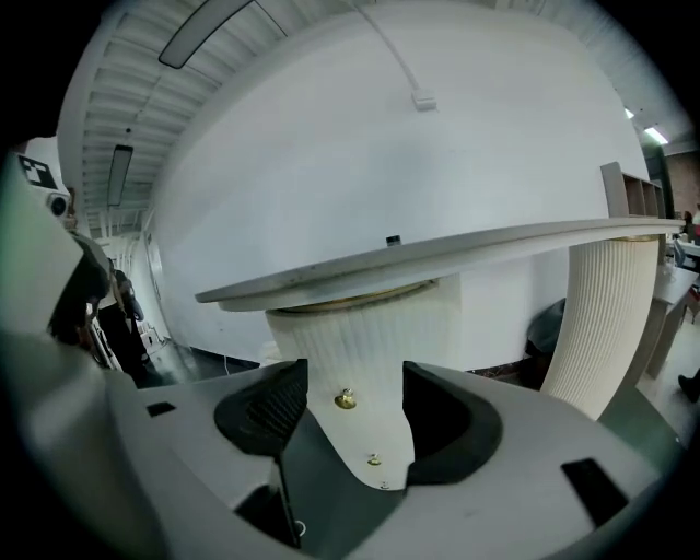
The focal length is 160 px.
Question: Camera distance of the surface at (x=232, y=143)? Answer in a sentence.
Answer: Along the camera's viewing axis, the surface at (x=232, y=143) is 30.1 inches out.

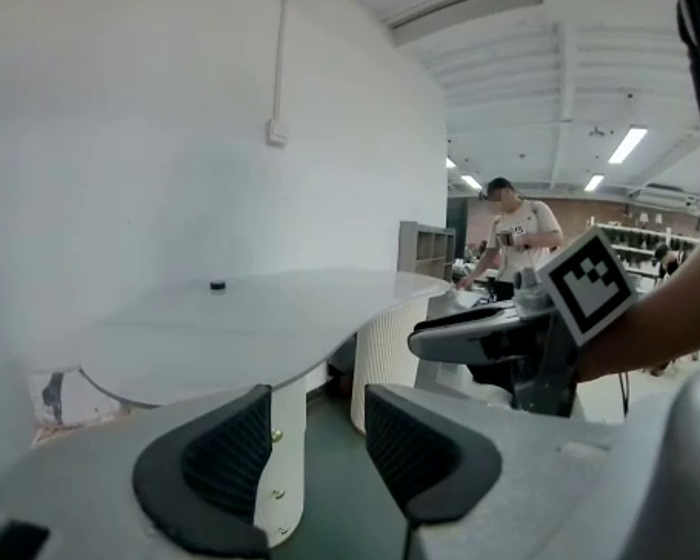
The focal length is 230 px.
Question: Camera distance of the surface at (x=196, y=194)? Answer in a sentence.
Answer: Along the camera's viewing axis, the surface at (x=196, y=194) is 25.5 inches out.

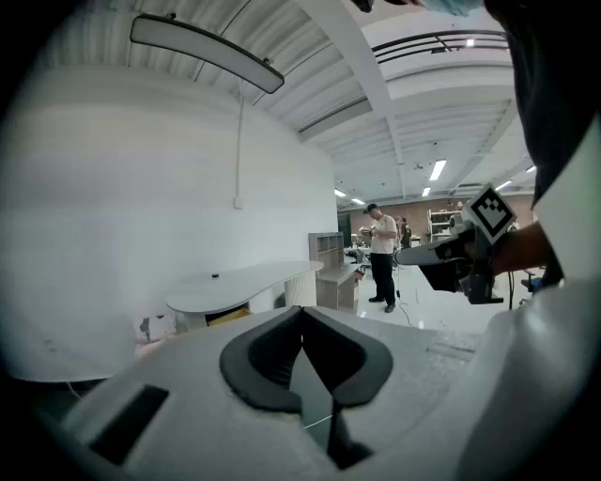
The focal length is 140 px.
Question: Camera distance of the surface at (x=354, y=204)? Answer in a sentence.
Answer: Along the camera's viewing axis, the surface at (x=354, y=204) is 220.3 inches out.

